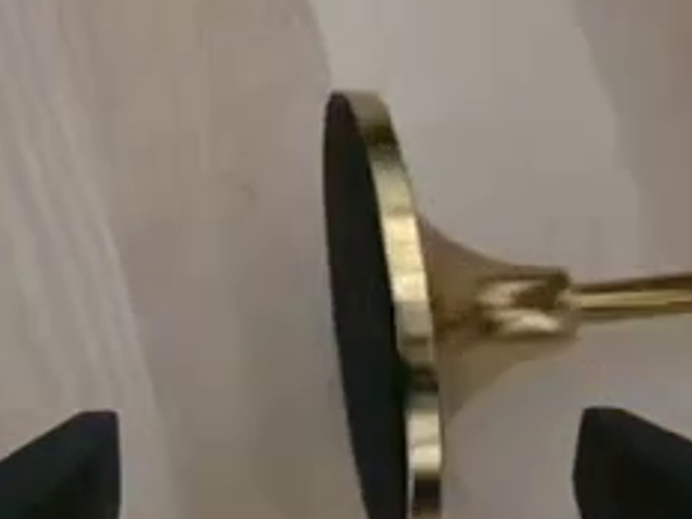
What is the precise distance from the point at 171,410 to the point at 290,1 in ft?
0.269

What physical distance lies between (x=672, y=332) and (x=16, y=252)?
4.75 inches

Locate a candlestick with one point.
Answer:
[487, 308]

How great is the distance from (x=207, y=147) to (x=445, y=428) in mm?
68

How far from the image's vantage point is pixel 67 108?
18.5 cm

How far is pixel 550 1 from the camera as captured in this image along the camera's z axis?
18.8 cm

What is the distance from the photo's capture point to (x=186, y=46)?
0.616ft

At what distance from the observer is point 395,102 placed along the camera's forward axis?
184 mm

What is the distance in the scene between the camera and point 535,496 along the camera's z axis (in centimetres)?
16.9

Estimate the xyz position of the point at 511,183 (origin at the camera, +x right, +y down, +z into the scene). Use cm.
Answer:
(3.0, -1.4, 18.1)

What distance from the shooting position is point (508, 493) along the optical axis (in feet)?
0.555

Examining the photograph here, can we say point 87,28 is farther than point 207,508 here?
Yes

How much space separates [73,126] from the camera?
18.4 centimetres

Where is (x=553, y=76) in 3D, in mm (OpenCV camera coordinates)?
(38, -34, 185)

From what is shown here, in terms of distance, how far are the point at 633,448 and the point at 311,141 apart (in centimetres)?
10.3

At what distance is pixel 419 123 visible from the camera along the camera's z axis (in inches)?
7.22
